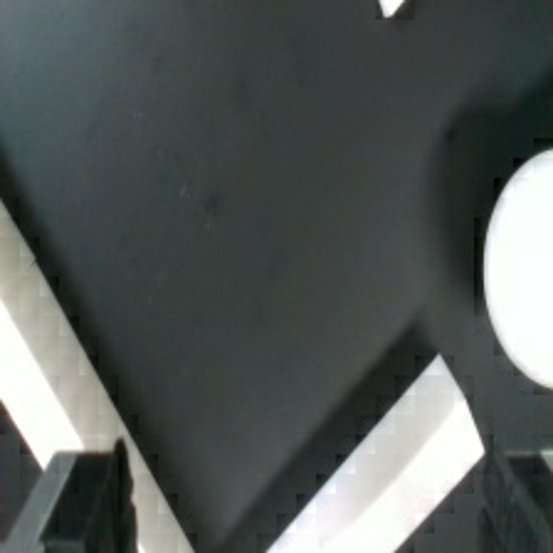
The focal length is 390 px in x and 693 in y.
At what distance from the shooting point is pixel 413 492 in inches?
7.46

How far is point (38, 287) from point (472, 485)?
0.792 ft

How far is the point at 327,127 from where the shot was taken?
192 millimetres

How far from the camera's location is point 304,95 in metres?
0.189

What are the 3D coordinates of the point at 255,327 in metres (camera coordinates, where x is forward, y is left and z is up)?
(0.207, 0.013, -0.017)

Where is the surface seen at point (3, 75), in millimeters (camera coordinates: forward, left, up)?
(183, 130, 52)

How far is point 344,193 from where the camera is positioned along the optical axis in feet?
0.647

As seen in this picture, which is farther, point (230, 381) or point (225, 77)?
point (230, 381)

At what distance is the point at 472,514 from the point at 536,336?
0.309 ft

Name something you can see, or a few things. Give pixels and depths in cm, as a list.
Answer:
- white curve (522,260): 16.3 cm

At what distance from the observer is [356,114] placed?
191 millimetres

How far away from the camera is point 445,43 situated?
0.614ft

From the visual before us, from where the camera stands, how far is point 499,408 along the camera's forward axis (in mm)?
220

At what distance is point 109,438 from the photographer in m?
0.196

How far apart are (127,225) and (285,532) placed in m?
0.129

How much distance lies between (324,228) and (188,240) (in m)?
0.069
